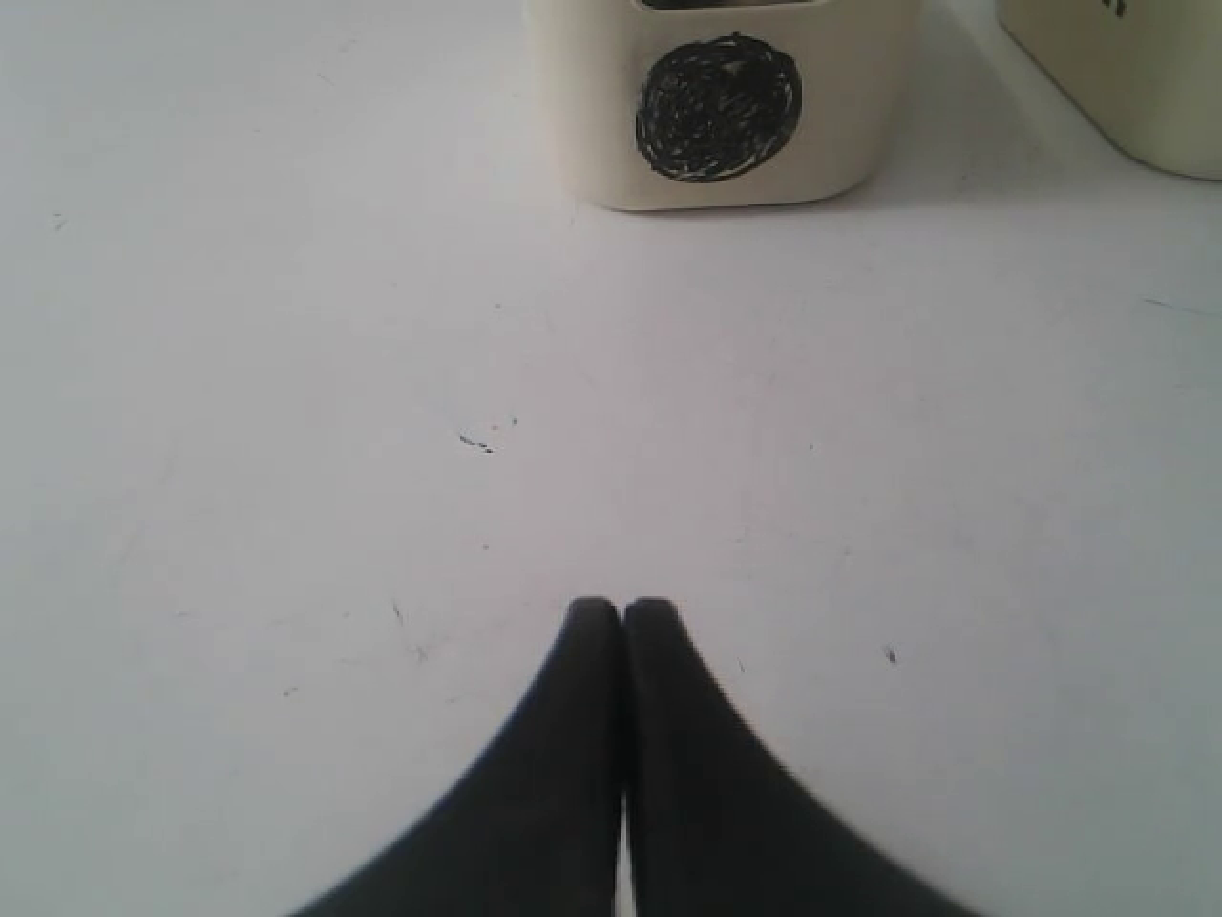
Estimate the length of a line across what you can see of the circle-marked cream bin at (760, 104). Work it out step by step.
Physical size ~ 15.2 cm
Edges: (543, 105), (896, 105)
Size in the image = 896 - 543 = 353 px
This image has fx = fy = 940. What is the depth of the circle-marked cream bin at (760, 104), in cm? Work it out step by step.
Depth = focal length * physical size / size in the image = 940 * 15.2 / 353 = 40.5 cm
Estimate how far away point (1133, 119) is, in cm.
42.5
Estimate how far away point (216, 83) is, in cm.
55.0
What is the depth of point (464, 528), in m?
0.296
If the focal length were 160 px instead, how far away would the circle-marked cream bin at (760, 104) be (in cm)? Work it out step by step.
Depth = focal length * physical size / size in the image = 160 * 15.2 / 353 = 6.9 cm
